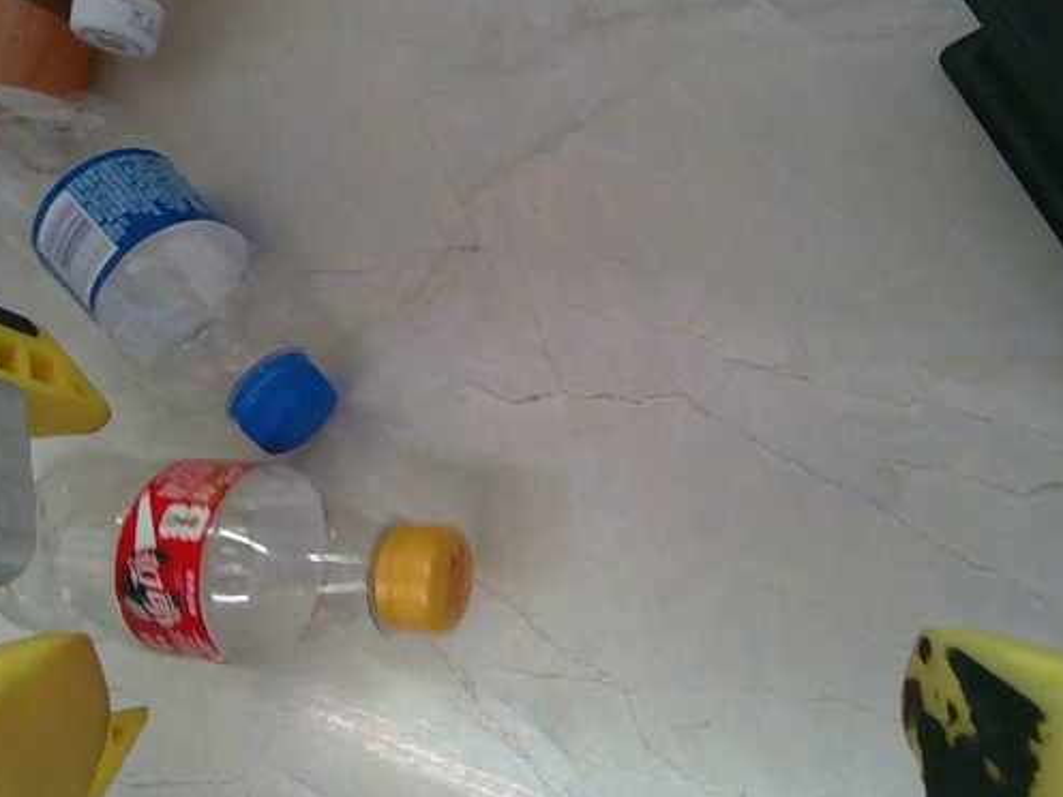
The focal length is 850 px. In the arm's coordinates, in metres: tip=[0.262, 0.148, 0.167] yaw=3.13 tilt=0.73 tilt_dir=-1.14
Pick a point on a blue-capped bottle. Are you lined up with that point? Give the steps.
Blue-capped bottle: pixel (110, 217)
Where the gripper would land if lowered vertically: (702, 576)
Offset right in the picture ≈ -0.172 m
Offset up in the picture ≈ 0.112 m
Picture right, in the arm's axes = (cos(yaw), sin(yaw)) = (cos(3.13), sin(3.13)) = (-1.000, 0.012)
Picture up, in the arm's axes = (-sin(yaw), cos(yaw)) = (-0.012, -1.000)
Move = offset right · picture right + offset up · picture up = -0.172 · (-1.000, 0.012) + 0.112 · (-0.012, -1.000) = (0.171, -0.114) m
New position = tip + move = (0.262, 0.148) + (0.171, -0.114) = (0.433, 0.034) m
Distance to move = √(0.171² + (-0.114)²) = 0.206 m
Lined up (within 0.02 m)? 0.206 ≥ 0.02, so no
